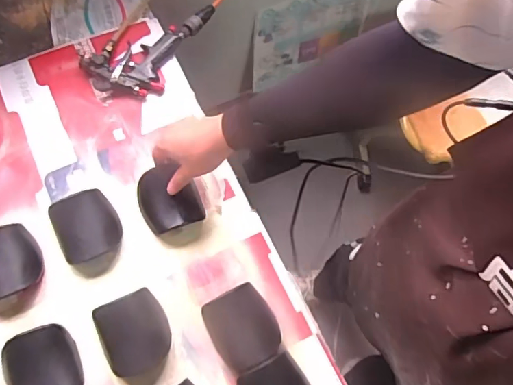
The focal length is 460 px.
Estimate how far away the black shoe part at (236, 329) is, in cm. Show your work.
Edges: (223, 293), (262, 363)
Physical span: about 10.3 cm
Apparent span = sqrt((262 - 223)^2 + (363 - 293)^2) = 80 px
Depth = focal length * physical span / apparent span = 460 * 10.3 / 80 = 59.2 cm
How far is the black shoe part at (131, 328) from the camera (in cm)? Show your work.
Edges: (119, 298), (151, 374)
Physical span: about 10.4 cm
Apparent span = sqrt((151 - 119)^2 + (374 - 298)^2) = 82 px
Depth = focal length * physical span / apparent span = 460 * 10.4 / 82 = 58.3 cm
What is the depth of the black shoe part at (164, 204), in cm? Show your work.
Edges: (157, 165), (179, 229)
Physical span: about 9.7 cm
Apparent span = sqrt((179 - 157)^2 + (229 - 165)^2) = 68 px
Depth = focal length * physical span / apparent span = 460 * 9.7 / 68 = 65.6 cm
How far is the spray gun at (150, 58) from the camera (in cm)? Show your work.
Edges: (80, 60), (215, 12)
Physical span: about 24.4 cm
Apparent span = sqrt((215 - 80)^2 + (60 - 12)^2) = 143 px
Depth = focal length * physical span / apparent span = 460 * 24.4 / 143 = 78.5 cm
